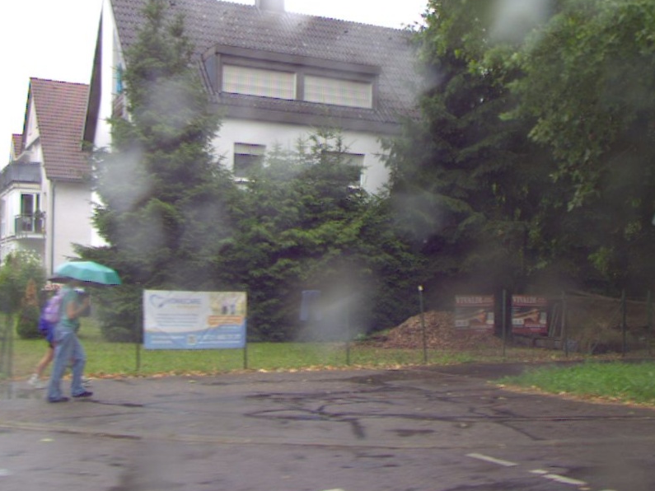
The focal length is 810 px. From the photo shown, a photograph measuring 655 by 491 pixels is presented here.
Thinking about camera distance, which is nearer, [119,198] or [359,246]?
[119,198]

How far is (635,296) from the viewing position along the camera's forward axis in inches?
964

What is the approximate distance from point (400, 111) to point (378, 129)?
3.91 feet

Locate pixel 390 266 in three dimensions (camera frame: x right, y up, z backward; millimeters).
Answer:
(1876, -625, -24784)

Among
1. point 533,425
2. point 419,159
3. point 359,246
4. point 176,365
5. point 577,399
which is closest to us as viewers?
point 533,425

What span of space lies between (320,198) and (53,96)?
28146 mm

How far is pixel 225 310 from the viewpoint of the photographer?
15.0 metres

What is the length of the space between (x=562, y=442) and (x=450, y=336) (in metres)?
14.4

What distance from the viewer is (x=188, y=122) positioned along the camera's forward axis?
2259 centimetres

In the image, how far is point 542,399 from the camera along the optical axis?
10.5m

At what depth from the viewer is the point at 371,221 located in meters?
24.7

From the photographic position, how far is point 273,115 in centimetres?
2793

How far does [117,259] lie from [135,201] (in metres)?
1.62

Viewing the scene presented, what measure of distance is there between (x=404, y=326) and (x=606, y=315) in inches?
255

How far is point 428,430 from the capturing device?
8.26 meters

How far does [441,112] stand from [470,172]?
2.00 m

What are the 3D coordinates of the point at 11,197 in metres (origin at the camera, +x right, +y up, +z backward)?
(-17.43, 2.58, -44.20)

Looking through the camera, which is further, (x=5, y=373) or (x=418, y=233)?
(x=418, y=233)

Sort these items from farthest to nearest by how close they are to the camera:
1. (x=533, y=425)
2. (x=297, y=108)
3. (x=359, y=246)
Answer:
(x=297, y=108) > (x=359, y=246) > (x=533, y=425)

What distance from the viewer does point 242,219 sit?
74.8ft

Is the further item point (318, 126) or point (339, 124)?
point (339, 124)

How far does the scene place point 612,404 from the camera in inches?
405

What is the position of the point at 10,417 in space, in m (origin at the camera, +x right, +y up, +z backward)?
(-3.53, -1.83, -8.79)
